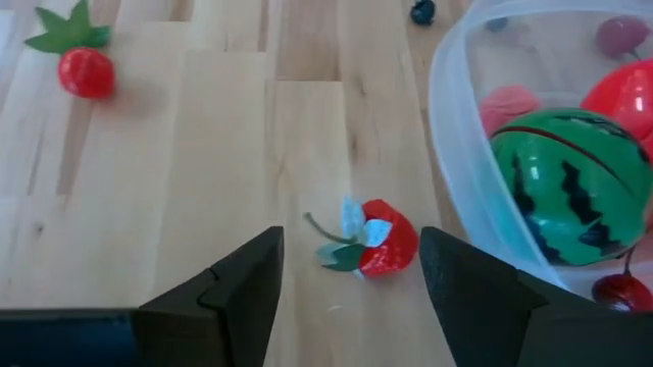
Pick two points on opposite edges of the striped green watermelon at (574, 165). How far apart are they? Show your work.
Real size ≈ 5.7 cm
Edge pixels: (546, 109), (619, 254)
Size in the image = √((619 − 546)² + (254 − 109)²) = 162 px
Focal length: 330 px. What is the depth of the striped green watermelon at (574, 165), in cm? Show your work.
Distance = focal length × real size ÷ size in the image = 330 × 5.7 ÷ 162 = 11.6 cm
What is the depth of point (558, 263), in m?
0.120
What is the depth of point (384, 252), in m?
0.133
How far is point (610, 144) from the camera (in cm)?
11.1
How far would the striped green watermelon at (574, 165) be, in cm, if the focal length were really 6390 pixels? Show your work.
Distance = focal length × real size ÷ size in the image = 6390 × 5.7 ÷ 162 = 224.8 cm
